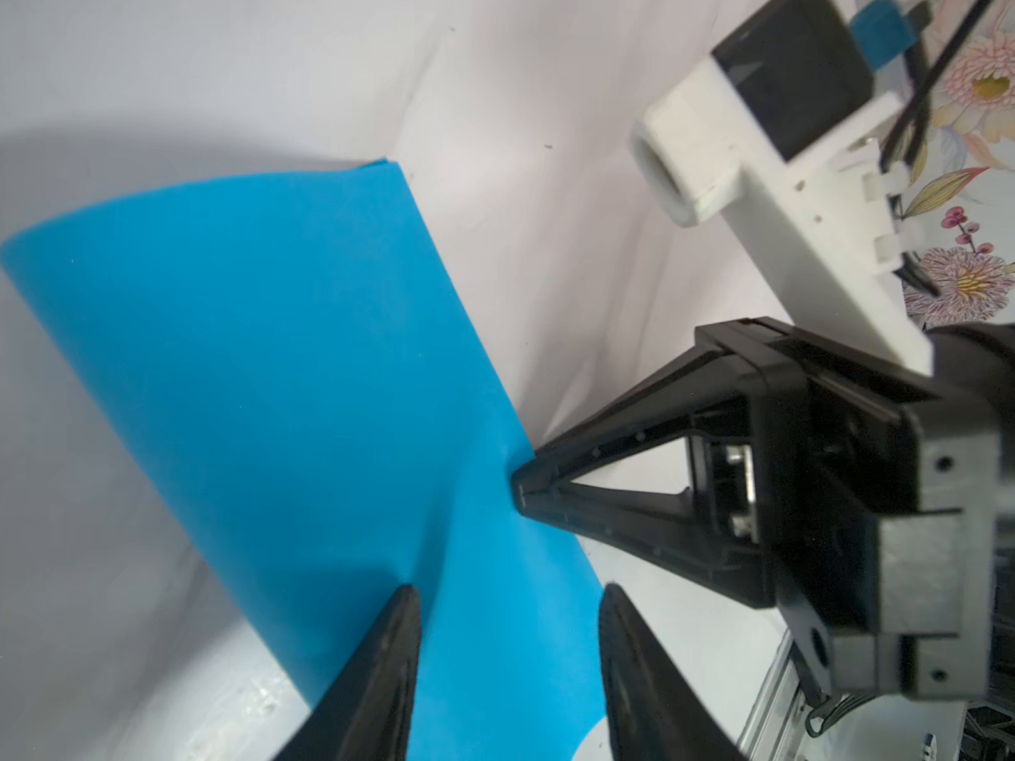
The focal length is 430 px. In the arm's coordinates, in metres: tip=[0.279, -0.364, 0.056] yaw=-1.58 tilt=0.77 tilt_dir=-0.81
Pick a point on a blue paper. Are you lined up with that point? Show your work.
Blue paper: pixel (250, 311)
Spot straight below the gripper: (432, 559)
Gap right in the picture: about -0.047 m
Gap up in the picture: about 0.063 m
Picture right, in the arm's axes = (cos(yaw), sin(yaw)) = (cos(-1.58), sin(-1.58)) = (-0.009, -1.000)
Picture up, in the arm's axes = (-sin(yaw), cos(yaw)) = (1.000, -0.009)
Move = gap right * picture right + gap up * picture up = -0.047 * (-0.009, -1.000) + 0.063 * (1.000, -0.009) = (0.063, 0.046) m
New position = tip + move = (0.279, -0.364) + (0.063, 0.046) = (0.342, -0.318) m
Length of the move = sqrt(0.063^2 + 0.046^2) = 0.078 m
Lined up (within 0.02 m)? 0.078 >= 0.02, so no
